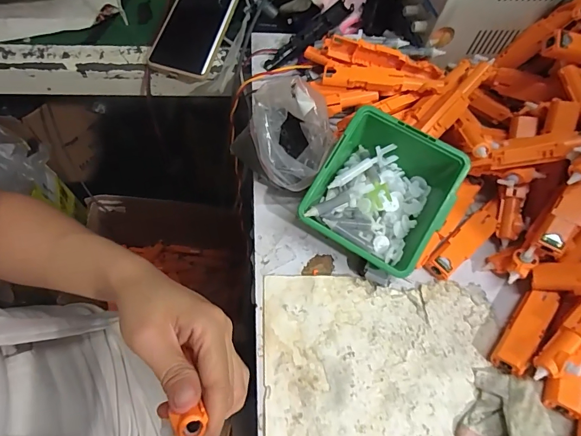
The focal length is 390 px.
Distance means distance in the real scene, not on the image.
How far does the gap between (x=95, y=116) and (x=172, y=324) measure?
2.779 feet

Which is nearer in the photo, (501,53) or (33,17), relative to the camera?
(501,53)

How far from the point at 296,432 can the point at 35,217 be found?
11.03 inches

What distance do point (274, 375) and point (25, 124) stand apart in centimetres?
79.7

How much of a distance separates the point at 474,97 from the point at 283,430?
0.380 meters

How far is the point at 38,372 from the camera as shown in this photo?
0.332 metres

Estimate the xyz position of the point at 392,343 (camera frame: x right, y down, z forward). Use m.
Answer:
(0.086, 0.108, 0.353)

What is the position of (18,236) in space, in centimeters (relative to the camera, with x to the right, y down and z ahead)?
(-22.8, 1.6, 30.1)

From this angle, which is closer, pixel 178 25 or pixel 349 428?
pixel 349 428

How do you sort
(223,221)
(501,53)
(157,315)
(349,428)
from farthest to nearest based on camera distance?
(223,221)
(501,53)
(349,428)
(157,315)

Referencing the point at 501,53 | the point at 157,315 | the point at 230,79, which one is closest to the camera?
the point at 157,315

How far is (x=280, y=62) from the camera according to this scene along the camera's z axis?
44.8 cm

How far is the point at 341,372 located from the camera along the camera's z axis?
13.32 inches

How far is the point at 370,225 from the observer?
36.1 cm

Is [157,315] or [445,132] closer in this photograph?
[157,315]

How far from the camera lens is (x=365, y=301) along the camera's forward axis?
36.4 cm

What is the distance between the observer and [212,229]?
2.535 ft

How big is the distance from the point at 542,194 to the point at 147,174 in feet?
3.258

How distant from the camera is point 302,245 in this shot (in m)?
0.377

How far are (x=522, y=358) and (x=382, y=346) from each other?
0.108 m

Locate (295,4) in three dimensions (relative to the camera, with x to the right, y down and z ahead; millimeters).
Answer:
(5, -269, 474)

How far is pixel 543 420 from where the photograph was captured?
0.327 metres

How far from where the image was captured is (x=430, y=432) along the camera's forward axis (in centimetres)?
33.2
